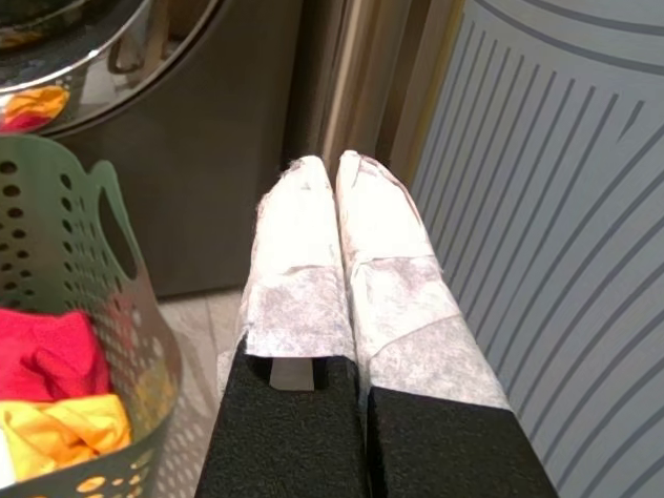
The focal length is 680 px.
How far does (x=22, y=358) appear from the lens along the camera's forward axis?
649 millimetres

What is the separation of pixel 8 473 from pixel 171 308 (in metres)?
0.361

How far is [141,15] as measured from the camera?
0.622 metres

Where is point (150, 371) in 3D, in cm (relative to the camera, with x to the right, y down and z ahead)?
(-15.9, 10.6, 58.4)

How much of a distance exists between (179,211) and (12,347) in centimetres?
25.9

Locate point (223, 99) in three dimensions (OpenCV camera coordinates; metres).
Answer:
(-0.122, -0.166, 0.734)

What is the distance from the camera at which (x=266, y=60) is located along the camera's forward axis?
723 mm

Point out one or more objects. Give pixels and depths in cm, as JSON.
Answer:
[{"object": "clothes", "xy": [5, 412], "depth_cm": 61.6}]

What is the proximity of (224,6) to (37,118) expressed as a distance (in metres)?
0.222

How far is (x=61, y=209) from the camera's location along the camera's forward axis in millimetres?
706

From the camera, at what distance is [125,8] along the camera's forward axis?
619 millimetres

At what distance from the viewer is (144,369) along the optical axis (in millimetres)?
602

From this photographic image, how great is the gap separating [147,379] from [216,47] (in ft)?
1.117

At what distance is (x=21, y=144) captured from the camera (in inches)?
26.13

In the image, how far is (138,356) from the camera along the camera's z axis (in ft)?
2.005
